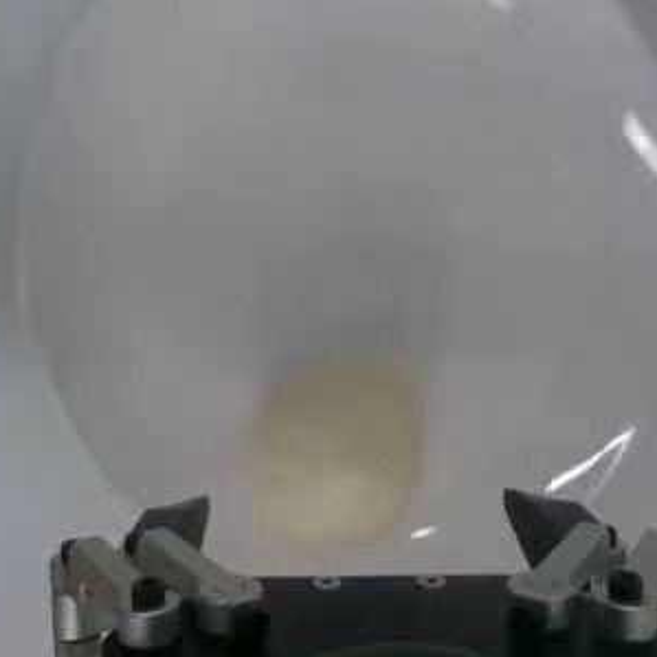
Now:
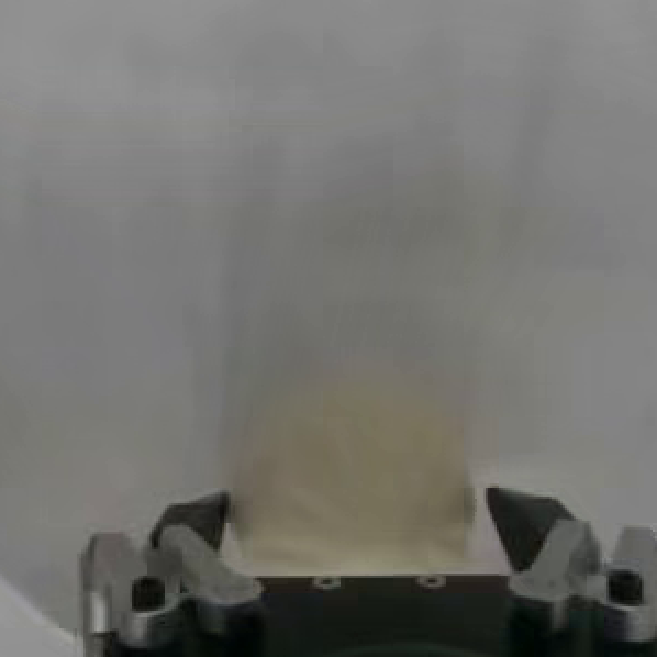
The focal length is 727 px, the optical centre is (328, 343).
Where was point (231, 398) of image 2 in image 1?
[260, 369]
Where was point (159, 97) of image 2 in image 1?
[239, 154]
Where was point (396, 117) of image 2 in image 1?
[400, 187]
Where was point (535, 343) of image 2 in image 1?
[476, 358]
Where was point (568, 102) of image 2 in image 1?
[521, 191]
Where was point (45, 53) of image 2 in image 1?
[167, 115]
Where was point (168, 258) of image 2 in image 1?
[230, 265]
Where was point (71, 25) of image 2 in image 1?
[187, 98]
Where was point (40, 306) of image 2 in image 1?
[140, 288]
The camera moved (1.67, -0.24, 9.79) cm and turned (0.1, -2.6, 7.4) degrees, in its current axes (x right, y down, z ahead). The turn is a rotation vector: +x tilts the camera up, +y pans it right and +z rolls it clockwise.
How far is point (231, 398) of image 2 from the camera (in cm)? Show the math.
Same point in image 1: (260, 369)
Lens distortion: small
Without the rotation = (260, 369) rotated by (-0.1, 2.6, -7.4) degrees = (297, 377)
Disparity in x = 297 - 231 = 66 px
Pixels from centre = 297 - 328 = -31 px
Depth = (focal length × move right - pixels from centre × move ahead) / disparity = (727 × 1.67 - (-31) × 9.79) / 66 = (1214.09 - (-303.49)) / 66 = 1517.58 / 66 = 23.0 cm
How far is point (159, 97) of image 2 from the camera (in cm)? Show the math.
Same point in image 1: (239, 154)
Lens distortion: small
Without the rotation = (239, 154) rotated by (-0.1, 2.6, -7.4) degrees = (249, 167)
Disparity in x = 249 - 159 = 90 px
Pixels from centre = 249 - 328 = -79 px
Depth = (focal length × move right - pixels from centre × move ahead) / disparity = (727 × 1.67 - (-79) × 9.79) / 90 = (1214.09 - (-773.41)) / 90 = 1987.5 / 90 = 22.1 cm
